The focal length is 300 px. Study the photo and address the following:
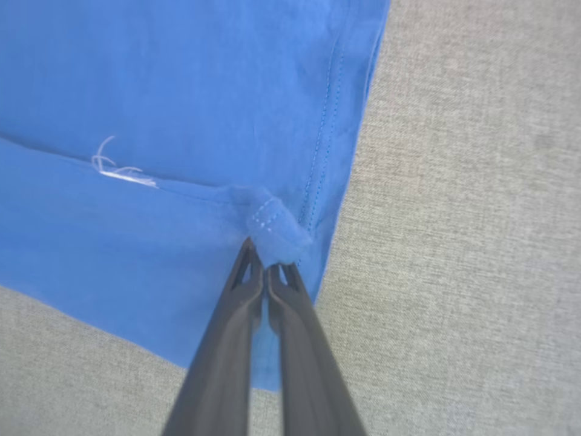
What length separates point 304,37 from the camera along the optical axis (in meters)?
0.143

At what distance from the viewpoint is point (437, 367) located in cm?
14.1

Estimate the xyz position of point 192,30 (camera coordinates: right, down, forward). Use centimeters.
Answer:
(-4.9, -9.5, 14.5)

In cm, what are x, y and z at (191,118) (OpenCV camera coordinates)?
(-4.8, -4.9, 14.2)

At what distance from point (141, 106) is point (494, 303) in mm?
188

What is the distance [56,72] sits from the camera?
0.145m

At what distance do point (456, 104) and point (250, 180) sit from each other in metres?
0.098

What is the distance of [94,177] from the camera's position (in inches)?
5.27

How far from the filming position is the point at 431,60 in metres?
0.142

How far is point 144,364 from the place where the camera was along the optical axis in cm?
14.8

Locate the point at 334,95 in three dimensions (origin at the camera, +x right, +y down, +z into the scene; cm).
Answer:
(2.0, -5.6, 14.0)

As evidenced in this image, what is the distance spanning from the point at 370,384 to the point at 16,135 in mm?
221

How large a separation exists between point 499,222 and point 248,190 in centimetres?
11.0

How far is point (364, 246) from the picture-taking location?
0.141 m

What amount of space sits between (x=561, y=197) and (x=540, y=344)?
65mm

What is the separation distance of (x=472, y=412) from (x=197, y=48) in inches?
8.44

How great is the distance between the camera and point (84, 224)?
13.8 centimetres

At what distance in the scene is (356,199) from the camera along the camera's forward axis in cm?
14.1
